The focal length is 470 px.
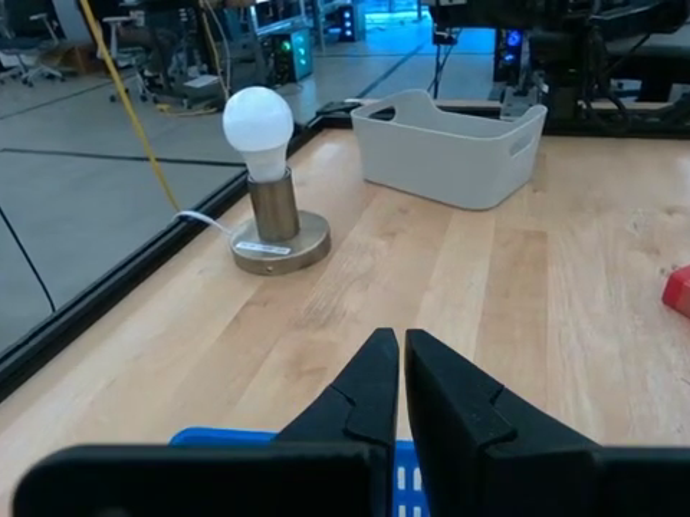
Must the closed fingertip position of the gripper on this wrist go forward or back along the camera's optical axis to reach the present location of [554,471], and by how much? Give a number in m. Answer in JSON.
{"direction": "back", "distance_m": 0.068}

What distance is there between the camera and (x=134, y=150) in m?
3.37

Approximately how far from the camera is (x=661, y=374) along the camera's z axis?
0.969ft

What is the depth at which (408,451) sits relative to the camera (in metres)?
0.21

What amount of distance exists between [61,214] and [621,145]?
2.70 meters

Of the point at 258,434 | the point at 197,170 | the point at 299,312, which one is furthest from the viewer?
the point at 197,170

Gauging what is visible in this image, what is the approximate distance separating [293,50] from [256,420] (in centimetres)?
449.7

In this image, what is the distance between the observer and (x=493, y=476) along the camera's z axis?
5.5 cm

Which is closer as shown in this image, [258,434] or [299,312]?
[258,434]

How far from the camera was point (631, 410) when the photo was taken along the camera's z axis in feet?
0.91

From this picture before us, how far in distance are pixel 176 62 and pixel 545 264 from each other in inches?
166.94

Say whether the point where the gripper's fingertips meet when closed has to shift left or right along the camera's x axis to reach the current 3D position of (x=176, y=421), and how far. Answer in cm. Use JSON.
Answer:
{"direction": "left", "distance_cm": 12.2}

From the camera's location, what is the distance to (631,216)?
0.46 m

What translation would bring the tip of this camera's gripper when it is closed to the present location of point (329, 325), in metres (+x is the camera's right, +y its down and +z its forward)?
(-0.024, 0.033, 0.258)

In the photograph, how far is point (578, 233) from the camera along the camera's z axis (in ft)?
1.47

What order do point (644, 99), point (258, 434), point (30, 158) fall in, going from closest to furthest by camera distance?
point (258, 434), point (644, 99), point (30, 158)

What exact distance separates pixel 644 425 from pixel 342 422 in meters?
0.28

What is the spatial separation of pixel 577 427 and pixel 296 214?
0.29 metres

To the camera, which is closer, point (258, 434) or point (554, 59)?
point (258, 434)

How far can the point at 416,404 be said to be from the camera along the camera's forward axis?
0.297 feet

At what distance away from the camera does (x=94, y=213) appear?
2.51 meters

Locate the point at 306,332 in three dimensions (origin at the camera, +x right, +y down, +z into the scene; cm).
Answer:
(-2.9, 5.8, 36.3)

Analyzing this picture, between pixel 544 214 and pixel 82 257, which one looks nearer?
pixel 544 214

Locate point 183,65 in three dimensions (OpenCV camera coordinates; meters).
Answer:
(-1.375, -1.646, 3.987)

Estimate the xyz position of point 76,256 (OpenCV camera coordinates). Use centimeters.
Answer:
(-121.7, -1.0, 212.7)

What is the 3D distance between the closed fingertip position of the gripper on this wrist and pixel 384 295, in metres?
0.28

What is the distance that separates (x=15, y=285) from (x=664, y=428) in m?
2.32
